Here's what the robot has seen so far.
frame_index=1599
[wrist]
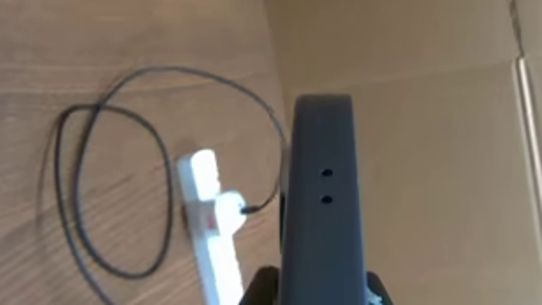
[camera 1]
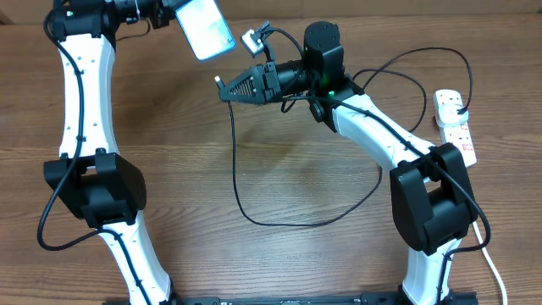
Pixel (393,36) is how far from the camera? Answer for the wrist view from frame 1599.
Approx. 0.992 m.
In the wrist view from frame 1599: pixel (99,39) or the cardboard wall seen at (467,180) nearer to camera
Pixel (99,39).
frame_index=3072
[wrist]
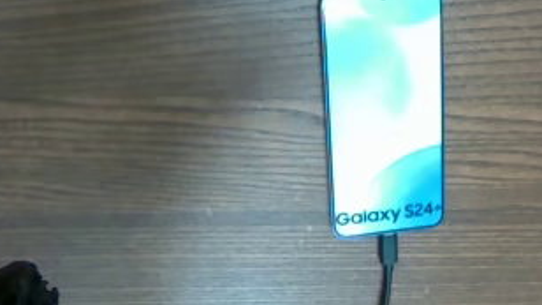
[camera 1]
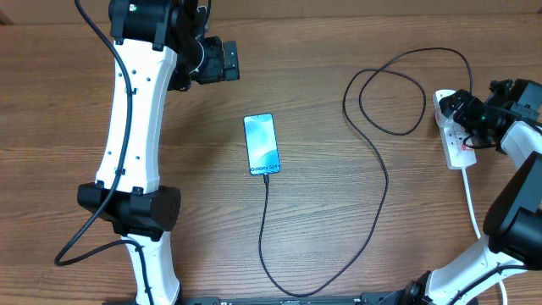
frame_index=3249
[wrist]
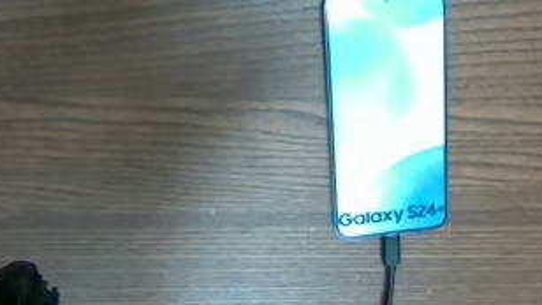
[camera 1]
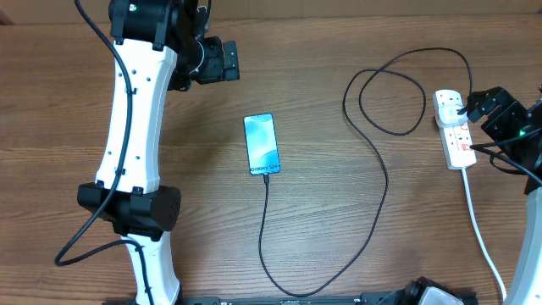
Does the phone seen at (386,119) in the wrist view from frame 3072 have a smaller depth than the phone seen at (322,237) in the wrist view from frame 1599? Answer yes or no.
No.
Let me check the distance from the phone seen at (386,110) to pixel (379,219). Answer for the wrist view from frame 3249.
Approx. 0.072 m.
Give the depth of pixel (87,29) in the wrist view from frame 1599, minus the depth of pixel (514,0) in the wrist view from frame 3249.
0.252 m.
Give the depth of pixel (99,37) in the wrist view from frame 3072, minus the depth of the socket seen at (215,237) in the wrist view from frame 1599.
-0.379 m.
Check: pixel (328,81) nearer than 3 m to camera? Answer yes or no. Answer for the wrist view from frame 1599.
Yes.
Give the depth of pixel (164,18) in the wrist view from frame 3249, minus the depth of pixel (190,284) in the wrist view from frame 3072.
-0.053 m.
